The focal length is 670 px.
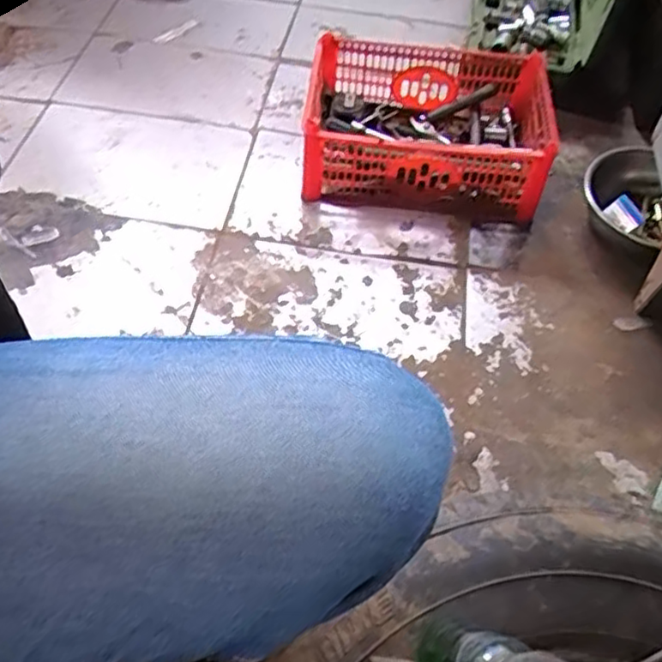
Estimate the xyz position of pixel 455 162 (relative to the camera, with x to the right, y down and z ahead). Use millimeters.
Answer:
(187, -253, 998)

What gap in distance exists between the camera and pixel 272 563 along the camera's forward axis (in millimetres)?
300

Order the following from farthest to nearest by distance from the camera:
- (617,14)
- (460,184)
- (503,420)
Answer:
(617,14)
(460,184)
(503,420)

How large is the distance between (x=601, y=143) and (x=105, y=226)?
32.40 inches

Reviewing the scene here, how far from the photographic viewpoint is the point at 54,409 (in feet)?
1.021

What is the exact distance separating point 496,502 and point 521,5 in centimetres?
92.7

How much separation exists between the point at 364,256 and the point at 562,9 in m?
0.597

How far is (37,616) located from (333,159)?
84.0 cm

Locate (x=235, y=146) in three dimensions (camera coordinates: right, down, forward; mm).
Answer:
(-159, -308, 1108)

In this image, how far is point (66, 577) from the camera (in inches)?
11.87

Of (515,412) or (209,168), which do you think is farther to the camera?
(209,168)

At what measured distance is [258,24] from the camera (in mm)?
1247

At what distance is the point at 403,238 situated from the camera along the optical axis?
1.045 metres

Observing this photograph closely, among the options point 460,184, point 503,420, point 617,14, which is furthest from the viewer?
point 617,14

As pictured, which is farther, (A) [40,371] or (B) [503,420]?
(B) [503,420]

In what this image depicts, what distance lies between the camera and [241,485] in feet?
0.972

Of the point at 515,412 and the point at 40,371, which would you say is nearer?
the point at 40,371

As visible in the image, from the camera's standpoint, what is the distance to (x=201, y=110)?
3.748 feet

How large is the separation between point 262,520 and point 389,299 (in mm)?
719

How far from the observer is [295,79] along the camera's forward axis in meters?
1.185

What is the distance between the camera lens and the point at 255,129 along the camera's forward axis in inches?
44.68

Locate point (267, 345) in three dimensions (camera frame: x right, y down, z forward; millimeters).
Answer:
(-33, 7, 342)

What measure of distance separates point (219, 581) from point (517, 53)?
3.400 ft
